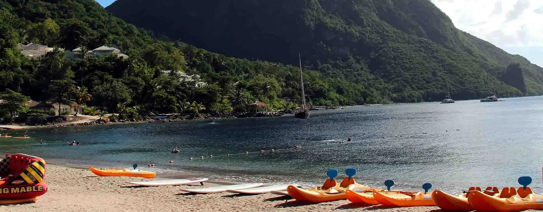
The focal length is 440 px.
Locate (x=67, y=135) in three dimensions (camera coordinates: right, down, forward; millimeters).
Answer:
(-27409, 4002, 59031)

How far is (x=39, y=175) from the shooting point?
15.9m

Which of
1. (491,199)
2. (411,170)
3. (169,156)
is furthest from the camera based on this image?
(169,156)

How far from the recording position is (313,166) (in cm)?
3094

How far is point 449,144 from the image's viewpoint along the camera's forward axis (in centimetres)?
4388

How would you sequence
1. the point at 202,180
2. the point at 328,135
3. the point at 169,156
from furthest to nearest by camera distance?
the point at 328,135 > the point at 169,156 > the point at 202,180

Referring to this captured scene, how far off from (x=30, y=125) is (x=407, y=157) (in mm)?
66048

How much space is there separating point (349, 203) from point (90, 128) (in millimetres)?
64014

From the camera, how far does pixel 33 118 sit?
77.6 m

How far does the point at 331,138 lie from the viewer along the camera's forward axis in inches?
2110

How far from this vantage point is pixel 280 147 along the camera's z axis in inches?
1727

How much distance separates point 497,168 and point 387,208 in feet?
54.1

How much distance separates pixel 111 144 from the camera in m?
47.9

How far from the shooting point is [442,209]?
49.8 ft

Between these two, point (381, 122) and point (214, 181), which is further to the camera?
point (381, 122)

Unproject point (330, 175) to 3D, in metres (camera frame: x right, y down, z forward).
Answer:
(2.45, 2.91, 18.30)

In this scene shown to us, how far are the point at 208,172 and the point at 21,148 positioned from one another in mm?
24437

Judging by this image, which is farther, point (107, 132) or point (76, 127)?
point (76, 127)

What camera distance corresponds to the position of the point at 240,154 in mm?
39125

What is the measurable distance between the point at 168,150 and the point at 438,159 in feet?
79.2

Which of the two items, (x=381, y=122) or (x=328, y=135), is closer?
(x=328, y=135)

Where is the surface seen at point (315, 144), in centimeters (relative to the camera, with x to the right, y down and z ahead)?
(472, 406, 4697)

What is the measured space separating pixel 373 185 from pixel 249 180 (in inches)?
276
